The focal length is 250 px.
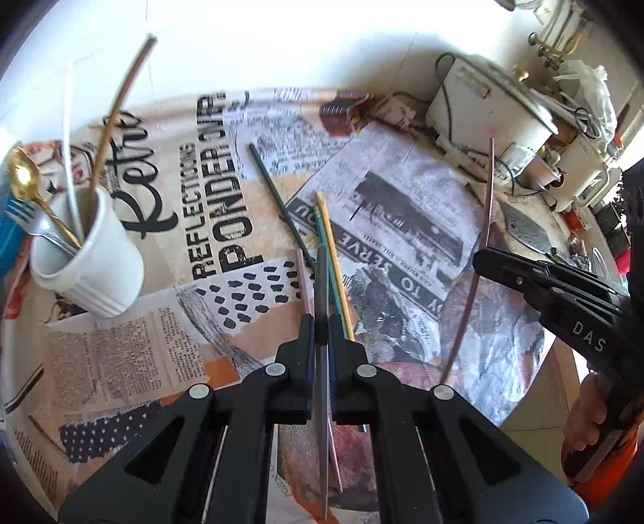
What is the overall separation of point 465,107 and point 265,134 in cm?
34.5

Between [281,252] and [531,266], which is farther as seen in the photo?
[281,252]

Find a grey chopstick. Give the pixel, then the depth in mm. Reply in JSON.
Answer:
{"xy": [322, 290], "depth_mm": 131}

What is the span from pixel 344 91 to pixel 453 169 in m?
0.245

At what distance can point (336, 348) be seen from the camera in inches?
3.57

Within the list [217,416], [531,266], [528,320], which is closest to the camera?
[217,416]

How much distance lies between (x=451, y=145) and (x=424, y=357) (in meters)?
0.379

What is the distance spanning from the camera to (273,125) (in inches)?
13.25

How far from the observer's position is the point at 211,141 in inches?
11.57

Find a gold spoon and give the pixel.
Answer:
[24, 177]

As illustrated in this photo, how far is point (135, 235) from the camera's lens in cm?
20.7

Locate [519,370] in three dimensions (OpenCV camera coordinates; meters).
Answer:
(0.270, 0.152, 0.235)

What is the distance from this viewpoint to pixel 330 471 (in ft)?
0.493

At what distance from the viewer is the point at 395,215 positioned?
11.71 inches

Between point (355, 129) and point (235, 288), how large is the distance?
0.330 metres

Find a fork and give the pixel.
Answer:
[20,212]

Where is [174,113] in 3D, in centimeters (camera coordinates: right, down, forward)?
(-21.0, -20.6, 25.8)

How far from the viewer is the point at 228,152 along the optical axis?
0.289 m

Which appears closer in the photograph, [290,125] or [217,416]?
[217,416]

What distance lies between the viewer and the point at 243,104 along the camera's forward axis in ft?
0.987

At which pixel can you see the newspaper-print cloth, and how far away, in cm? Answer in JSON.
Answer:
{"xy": [133, 363], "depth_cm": 15.4}
